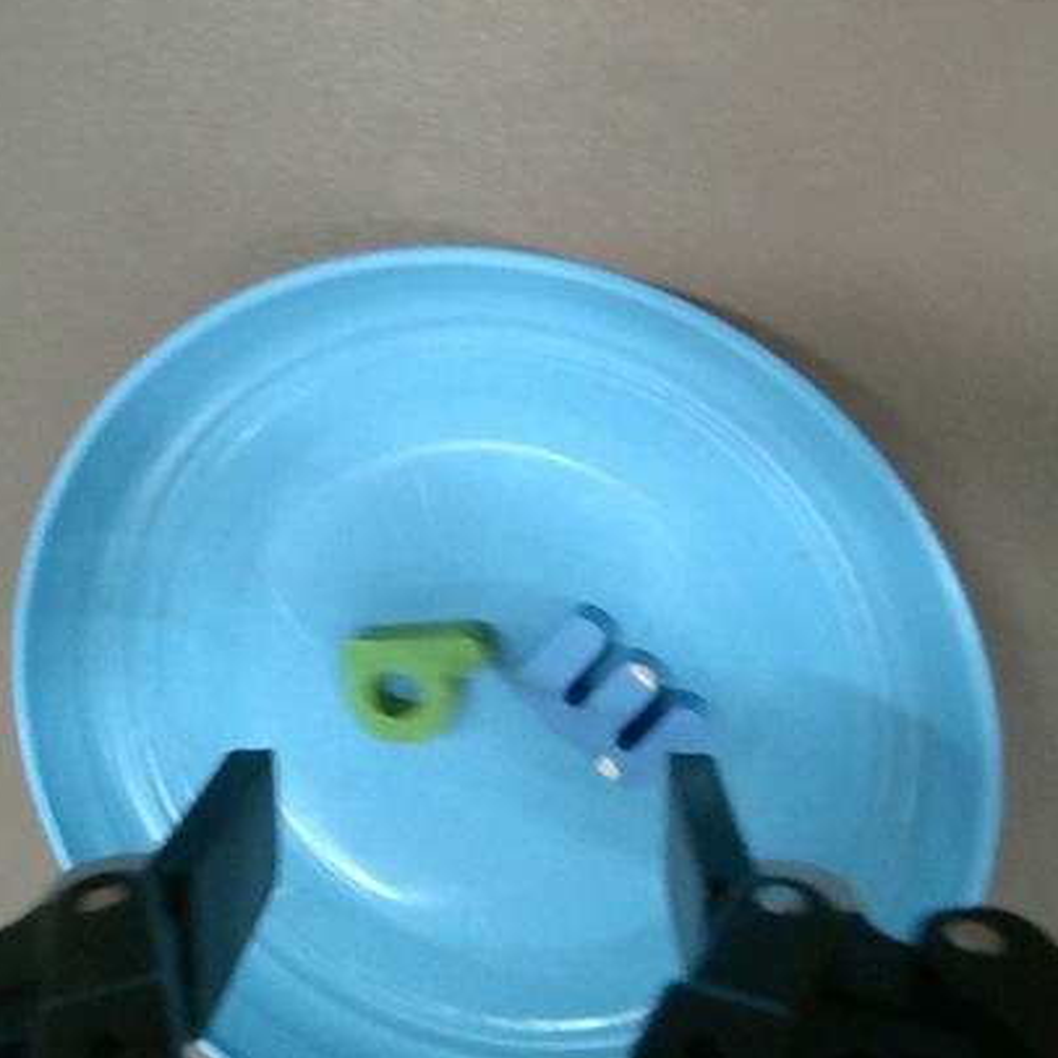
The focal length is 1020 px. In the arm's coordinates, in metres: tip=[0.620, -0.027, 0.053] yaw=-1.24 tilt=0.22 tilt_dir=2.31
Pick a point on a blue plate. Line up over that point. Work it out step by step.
Blue plate: at (508, 440)
Spot straight below the gripper: (527, 712)
Error right in the picture ≈ -0.004 m
Error up in the picture ≈ 0.056 m
Picture right, in the arm's axes = (cos(yaw), sin(yaw)) = (cos(-1.24), sin(-1.24)) = (0.325, -0.946)
Picture up, in the arm's axes = (-sin(yaw), cos(yaw)) = (0.946, 0.325)
Move = error right × picture right + error up × picture up = -0.004 × (0.325, -0.946) + 0.056 × (0.946, 0.325) = (0.052, 0.022) m
Goal = tip + move = (0.620, -0.027) + (0.052, 0.022) = (0.672, -0.005) m
Distance to move = √(0.052² + 0.022²) = 0.056 m
Already lined up (within 0.02 m)? 0.056 ≥ 0.02, so no
